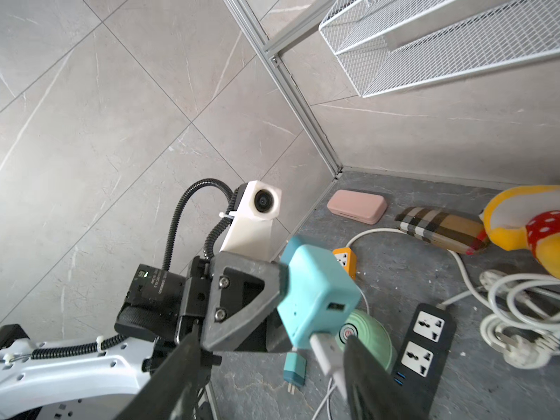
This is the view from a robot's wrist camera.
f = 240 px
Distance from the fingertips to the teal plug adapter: 2.9 cm.
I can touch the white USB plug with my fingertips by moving 2.4 cm to the right, 1.6 cm down and 0.9 cm forward.
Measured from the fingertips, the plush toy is 37.5 cm away.
